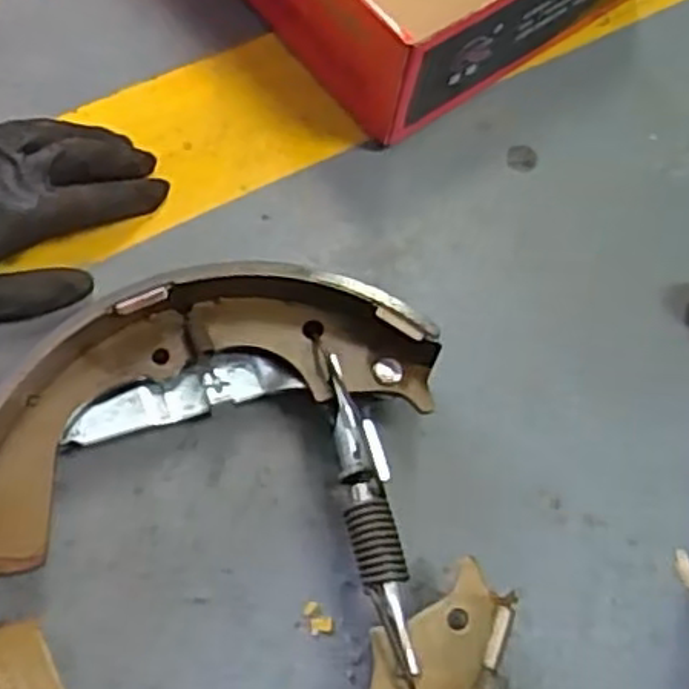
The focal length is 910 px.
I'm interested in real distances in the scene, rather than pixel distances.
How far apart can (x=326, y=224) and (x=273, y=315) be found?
79 millimetres

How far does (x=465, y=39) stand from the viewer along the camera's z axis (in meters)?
0.480

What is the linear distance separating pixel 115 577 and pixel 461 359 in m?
0.205

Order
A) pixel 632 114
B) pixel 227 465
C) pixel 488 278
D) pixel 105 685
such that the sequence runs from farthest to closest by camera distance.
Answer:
pixel 632 114
pixel 488 278
pixel 227 465
pixel 105 685

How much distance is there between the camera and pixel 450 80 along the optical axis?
1.702 ft

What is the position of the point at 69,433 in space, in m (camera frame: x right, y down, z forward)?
(-0.131, 0.042, 0.431)

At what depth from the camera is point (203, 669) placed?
42.4 cm

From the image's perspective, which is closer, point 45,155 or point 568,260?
point 45,155

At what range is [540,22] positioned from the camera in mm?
535

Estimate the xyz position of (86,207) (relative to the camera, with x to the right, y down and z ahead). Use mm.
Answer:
(-140, -74, 479)

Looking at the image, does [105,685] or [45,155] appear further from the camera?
[45,155]

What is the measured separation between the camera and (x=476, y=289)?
0.512 metres

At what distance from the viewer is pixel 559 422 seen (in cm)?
48.2

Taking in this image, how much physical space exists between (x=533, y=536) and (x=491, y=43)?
0.878 feet

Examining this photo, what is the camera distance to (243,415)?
474 millimetres

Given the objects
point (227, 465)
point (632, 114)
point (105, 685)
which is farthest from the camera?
point (632, 114)

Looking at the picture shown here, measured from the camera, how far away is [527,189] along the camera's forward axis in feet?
1.771

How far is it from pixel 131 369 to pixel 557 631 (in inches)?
9.21

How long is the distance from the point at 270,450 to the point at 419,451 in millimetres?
75

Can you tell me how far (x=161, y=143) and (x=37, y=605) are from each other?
0.265 metres

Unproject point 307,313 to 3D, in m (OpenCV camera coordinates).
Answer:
(-0.019, -0.016, 0.464)

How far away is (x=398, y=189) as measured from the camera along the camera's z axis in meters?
0.533

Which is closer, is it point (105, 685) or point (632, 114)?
point (105, 685)
